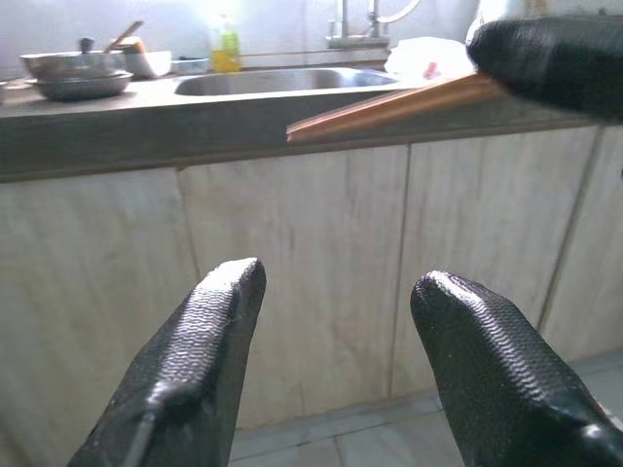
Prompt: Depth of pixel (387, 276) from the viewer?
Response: 778 mm.

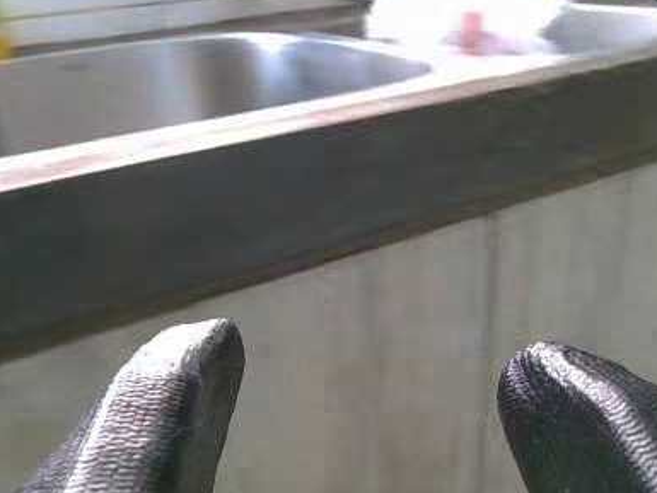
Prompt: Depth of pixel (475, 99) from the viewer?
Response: 412 mm.

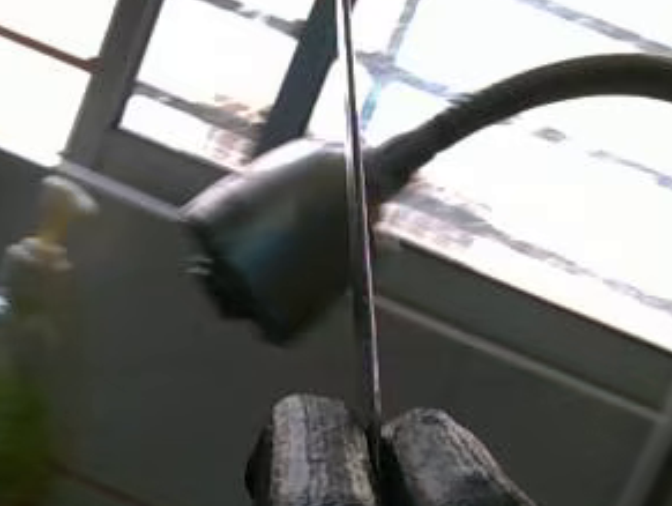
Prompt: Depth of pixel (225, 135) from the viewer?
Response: 589 mm.

